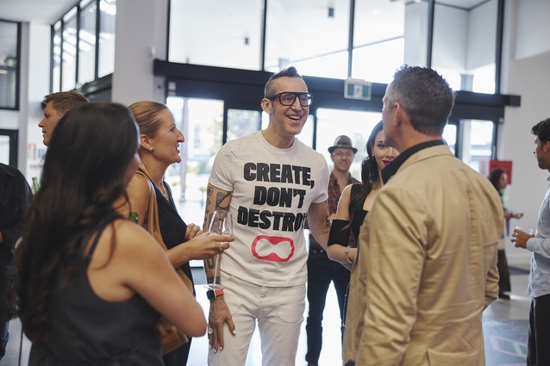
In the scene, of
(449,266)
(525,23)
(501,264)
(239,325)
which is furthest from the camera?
(525,23)

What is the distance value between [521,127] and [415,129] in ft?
28.0

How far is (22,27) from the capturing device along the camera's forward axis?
424 inches

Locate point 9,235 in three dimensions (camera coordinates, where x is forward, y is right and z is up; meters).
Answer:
(2.66, -1.42, -0.28)

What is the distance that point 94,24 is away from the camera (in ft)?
28.0

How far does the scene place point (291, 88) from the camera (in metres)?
2.24

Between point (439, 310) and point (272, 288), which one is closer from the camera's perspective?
point (439, 310)

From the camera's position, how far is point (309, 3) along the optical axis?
310 inches

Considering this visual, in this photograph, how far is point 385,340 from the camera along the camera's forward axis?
46.9 inches

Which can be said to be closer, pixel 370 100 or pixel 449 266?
pixel 449 266

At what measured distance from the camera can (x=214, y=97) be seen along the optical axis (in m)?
7.05

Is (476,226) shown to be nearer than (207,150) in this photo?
Yes

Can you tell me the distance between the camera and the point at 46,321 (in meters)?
1.11

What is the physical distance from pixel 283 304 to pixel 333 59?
6.34m

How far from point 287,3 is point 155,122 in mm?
6402

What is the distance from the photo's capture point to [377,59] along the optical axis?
8141 millimetres

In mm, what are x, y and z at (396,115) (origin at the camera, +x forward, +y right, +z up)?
(1348, 330, 182)

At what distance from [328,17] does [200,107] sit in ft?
8.61

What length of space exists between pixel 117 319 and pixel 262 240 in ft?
3.55

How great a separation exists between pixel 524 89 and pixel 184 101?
5974mm

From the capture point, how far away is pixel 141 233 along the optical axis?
3.65ft

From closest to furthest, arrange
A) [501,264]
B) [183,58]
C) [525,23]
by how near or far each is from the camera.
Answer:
1. [501,264]
2. [183,58]
3. [525,23]

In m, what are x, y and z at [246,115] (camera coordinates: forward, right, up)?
(7.32, -0.42, 0.99)
